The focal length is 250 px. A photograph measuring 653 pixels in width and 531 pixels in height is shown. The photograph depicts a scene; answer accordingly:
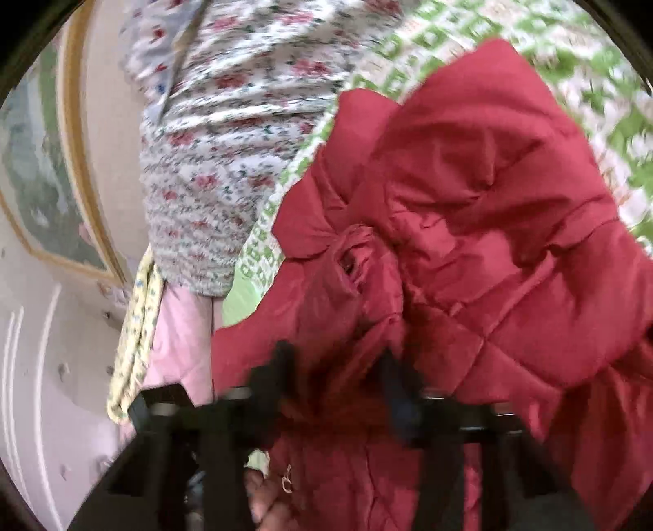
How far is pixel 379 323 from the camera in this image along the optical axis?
0.359 ft

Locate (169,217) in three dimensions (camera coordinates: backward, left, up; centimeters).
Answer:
(-49.1, 38.3, 14.7)

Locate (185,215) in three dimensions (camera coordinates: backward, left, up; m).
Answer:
(-0.487, 0.330, 0.146)

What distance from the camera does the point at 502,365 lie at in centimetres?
7.4

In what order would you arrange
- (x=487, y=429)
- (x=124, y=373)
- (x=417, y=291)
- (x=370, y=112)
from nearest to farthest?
(x=487, y=429)
(x=417, y=291)
(x=370, y=112)
(x=124, y=373)

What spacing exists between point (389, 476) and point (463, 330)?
11.4cm

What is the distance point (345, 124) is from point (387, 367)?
0.23m

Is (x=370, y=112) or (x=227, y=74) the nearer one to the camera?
(x=370, y=112)

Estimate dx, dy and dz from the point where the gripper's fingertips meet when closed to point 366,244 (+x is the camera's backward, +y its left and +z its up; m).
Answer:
(-0.001, -0.017, 0.055)

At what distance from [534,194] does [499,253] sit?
3.0 centimetres

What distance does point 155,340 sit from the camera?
66.8 centimetres

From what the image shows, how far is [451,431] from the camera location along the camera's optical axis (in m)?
0.06

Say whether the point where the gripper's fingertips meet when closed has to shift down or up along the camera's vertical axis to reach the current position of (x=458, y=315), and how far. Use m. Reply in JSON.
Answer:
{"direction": "up", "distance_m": 0.021}

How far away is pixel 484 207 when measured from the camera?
0.09 meters

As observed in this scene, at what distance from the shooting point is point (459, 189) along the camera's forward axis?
0.316 feet

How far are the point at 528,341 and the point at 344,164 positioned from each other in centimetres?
22.4

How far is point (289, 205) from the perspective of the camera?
0.34 m

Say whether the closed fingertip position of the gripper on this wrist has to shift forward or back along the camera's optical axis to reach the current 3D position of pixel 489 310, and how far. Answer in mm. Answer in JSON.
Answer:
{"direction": "back", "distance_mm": 46}

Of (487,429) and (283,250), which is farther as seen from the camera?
(283,250)

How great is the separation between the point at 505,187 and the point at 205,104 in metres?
0.42

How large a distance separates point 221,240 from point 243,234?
0.07 meters

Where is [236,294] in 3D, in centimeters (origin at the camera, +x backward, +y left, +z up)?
(-76.3, 30.4, -4.8)

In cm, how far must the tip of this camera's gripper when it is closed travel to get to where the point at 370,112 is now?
21.6

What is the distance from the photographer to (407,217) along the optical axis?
0.12 meters

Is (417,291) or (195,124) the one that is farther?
(195,124)

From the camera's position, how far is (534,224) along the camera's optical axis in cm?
7.3

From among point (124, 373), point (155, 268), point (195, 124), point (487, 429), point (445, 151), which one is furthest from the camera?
point (155, 268)
